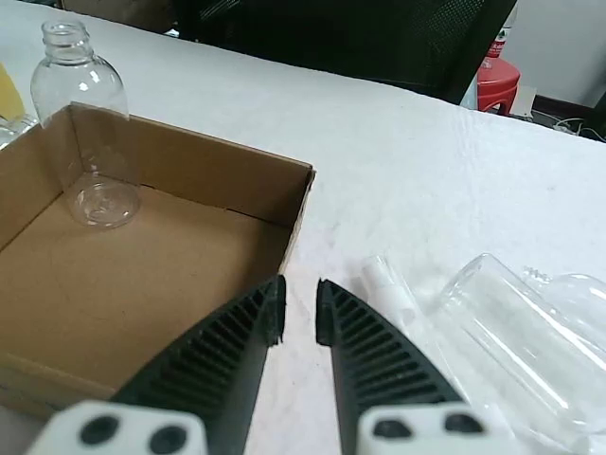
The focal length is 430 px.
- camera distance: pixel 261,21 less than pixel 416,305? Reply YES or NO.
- NO.
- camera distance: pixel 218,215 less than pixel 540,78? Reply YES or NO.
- YES.
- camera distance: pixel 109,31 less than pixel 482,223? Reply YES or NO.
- NO.
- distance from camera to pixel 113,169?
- Around 0.249 m.
